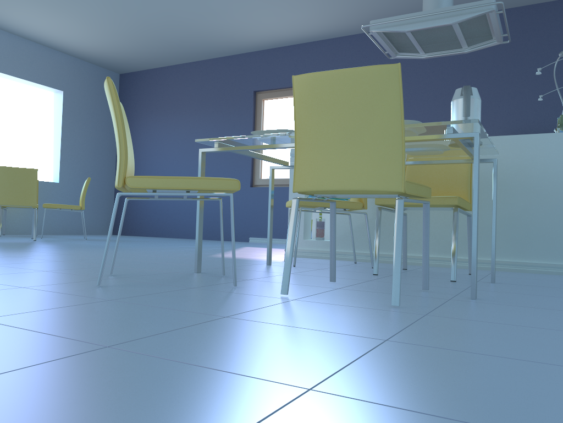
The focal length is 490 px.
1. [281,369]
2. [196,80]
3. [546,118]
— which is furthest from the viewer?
[196,80]

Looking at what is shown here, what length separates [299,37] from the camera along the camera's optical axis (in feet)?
19.3

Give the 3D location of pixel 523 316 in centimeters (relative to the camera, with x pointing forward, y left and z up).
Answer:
(130, -64, -28)

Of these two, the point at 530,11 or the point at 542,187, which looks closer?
the point at 542,187

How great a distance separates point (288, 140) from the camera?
203 cm

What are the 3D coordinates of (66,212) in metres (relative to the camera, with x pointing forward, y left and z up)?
(6.79, 3.00, -0.02)

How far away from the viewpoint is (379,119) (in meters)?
1.44

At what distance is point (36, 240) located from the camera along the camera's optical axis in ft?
15.5

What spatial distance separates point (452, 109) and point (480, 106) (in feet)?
0.35

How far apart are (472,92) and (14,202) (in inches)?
169

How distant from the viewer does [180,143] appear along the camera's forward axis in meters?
6.95

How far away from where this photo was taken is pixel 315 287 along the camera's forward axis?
178 cm

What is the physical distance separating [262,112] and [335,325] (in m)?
5.50

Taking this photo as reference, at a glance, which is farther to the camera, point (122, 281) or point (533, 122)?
point (533, 122)

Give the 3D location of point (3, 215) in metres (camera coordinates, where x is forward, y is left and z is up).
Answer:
(6.02, 3.43, -0.05)

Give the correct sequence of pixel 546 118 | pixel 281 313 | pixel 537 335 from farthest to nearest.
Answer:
pixel 546 118, pixel 281 313, pixel 537 335

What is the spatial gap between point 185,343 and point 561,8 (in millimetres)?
5272

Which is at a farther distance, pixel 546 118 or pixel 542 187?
pixel 546 118

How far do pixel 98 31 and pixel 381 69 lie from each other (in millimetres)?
5452

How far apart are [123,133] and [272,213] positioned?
1.23 metres

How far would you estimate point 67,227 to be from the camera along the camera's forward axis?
6820 millimetres

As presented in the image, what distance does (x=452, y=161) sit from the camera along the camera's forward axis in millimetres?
2262

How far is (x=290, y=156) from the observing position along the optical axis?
8.17 feet
